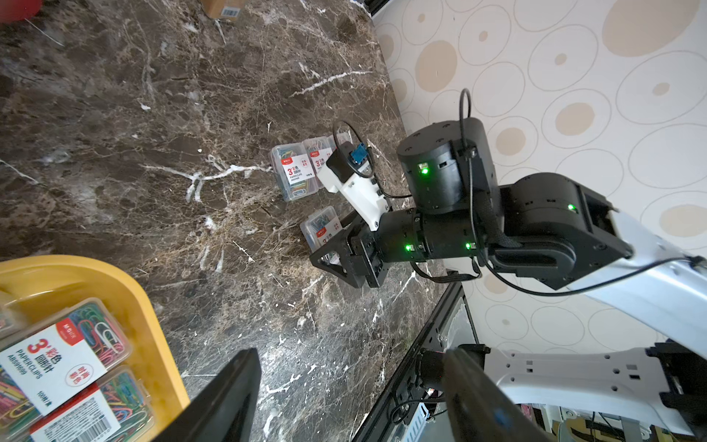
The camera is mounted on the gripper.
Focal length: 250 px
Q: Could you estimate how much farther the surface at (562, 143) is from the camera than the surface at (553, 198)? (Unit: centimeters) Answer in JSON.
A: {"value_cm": 32.0}
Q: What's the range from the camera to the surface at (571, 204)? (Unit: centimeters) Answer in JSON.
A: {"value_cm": 19.2}
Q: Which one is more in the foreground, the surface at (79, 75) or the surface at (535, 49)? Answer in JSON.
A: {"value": "surface at (79, 75)"}
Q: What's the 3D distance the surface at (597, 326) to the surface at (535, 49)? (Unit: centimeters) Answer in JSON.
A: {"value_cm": 59.4}
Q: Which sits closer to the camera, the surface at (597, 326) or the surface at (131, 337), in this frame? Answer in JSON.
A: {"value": "surface at (131, 337)"}
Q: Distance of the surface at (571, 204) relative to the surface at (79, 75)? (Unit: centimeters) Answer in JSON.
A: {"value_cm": 42.2}
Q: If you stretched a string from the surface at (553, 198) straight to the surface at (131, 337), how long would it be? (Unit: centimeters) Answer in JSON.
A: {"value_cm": 34.8}
